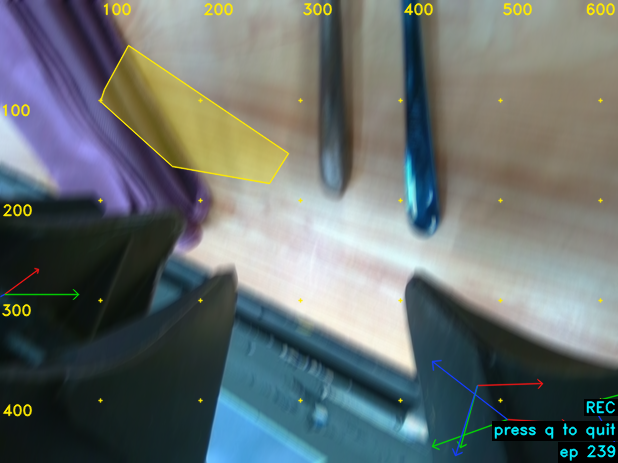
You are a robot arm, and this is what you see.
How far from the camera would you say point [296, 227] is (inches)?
Around 8.1 in
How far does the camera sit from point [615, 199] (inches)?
Around 4.6 in
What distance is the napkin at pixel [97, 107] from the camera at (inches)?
Around 9.4 in
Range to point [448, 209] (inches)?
Around 5.9 in
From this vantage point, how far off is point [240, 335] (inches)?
Around 12.0 in
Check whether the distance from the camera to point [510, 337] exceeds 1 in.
Yes
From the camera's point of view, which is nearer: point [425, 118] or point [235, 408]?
Point [425, 118]
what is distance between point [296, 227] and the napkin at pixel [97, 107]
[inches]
Around 5.4 in
